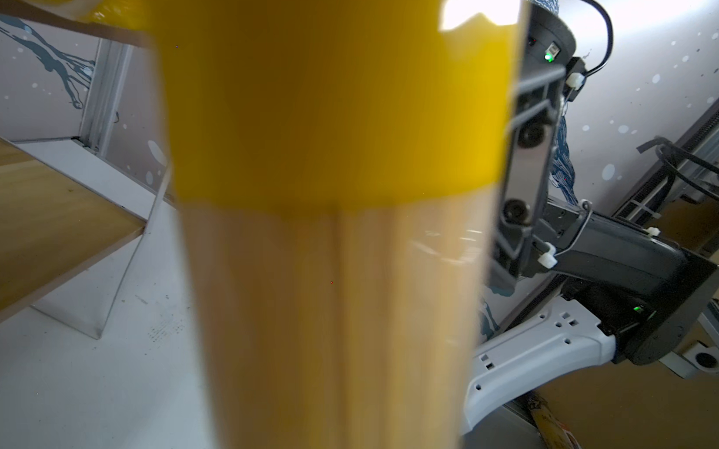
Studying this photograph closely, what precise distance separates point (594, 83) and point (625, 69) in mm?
46

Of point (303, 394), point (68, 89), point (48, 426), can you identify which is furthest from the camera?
point (68, 89)

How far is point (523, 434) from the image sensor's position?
675 millimetres

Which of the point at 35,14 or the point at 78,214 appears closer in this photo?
the point at 35,14

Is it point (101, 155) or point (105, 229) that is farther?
point (101, 155)

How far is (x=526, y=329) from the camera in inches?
14.74

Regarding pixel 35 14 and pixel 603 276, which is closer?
pixel 35 14

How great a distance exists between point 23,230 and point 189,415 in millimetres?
241

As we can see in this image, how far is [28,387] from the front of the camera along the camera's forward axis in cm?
25.9

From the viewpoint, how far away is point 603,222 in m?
0.263

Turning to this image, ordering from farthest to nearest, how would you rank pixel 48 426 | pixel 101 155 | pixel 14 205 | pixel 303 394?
1. pixel 101 155
2. pixel 48 426
3. pixel 14 205
4. pixel 303 394

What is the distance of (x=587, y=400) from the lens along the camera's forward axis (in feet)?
2.528

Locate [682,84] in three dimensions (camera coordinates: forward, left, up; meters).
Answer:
(0.525, -0.530, 0.219)

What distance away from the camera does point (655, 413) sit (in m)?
0.755

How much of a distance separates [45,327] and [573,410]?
104.3 centimetres

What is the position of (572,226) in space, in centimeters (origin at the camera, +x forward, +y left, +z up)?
(23.8, -16.0, -0.1)

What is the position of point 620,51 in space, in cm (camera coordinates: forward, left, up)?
(51.2, -42.6, 26.7)

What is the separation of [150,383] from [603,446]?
40.07 inches

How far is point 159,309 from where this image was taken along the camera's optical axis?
0.399 metres

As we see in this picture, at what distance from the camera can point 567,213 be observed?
0.760ft

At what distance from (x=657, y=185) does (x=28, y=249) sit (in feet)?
2.771

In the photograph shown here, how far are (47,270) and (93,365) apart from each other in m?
0.173

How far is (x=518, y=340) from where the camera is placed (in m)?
0.367
